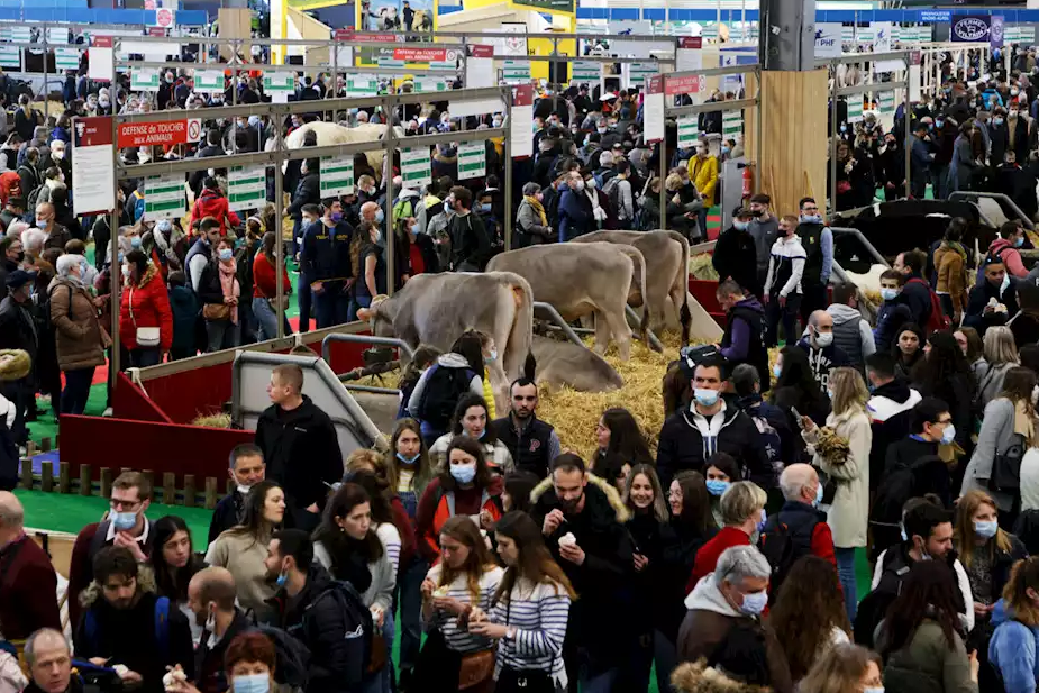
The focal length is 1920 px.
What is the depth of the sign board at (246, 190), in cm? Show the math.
Endpoints: (246, 165), (246, 210)
Real span ≈ 34.8 cm
Apparent span = 210 - 165 = 45 px
Distance = focal length × real span / apparent span = 1920 × 34.8 / 45 = 1484.8 cm
